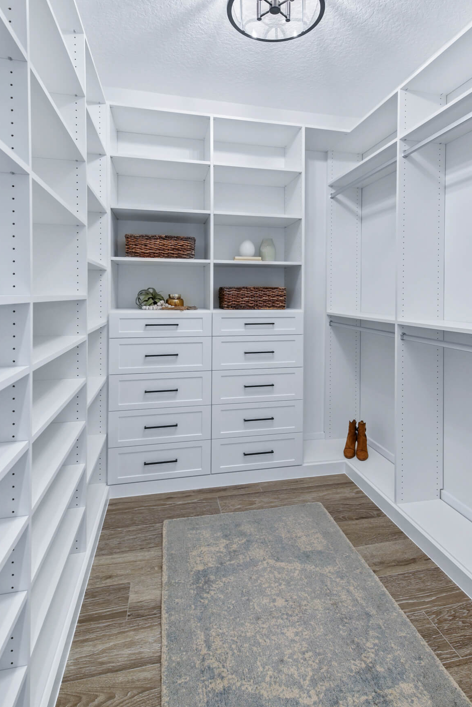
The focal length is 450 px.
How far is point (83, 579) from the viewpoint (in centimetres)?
192

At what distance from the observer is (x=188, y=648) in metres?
1.65

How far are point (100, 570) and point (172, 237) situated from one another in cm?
178

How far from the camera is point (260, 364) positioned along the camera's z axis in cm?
284

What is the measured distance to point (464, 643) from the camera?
5.29 ft

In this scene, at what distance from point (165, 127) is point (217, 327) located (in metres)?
1.33

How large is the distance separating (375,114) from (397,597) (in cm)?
243

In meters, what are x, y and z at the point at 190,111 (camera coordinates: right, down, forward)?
(-0.30, -1.62, 2.90)

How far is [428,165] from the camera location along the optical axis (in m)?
2.24

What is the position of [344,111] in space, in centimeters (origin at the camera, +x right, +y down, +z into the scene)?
(77, -172, 303)

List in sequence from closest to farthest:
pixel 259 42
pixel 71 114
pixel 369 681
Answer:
pixel 369 681, pixel 71 114, pixel 259 42

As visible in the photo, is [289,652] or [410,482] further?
[410,482]

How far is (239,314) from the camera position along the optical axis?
9.12 feet

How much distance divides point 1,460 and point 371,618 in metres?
1.42

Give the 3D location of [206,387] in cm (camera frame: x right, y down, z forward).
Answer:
(-17, 20, 278)

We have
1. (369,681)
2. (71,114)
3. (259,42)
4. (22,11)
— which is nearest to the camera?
(22,11)

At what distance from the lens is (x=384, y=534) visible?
229cm

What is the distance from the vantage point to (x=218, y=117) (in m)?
2.64

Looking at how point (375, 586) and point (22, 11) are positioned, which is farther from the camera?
point (375, 586)

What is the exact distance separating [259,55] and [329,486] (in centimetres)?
252

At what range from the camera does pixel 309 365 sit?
332 centimetres

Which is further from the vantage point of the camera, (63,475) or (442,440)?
(442,440)

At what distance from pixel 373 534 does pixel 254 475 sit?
84cm
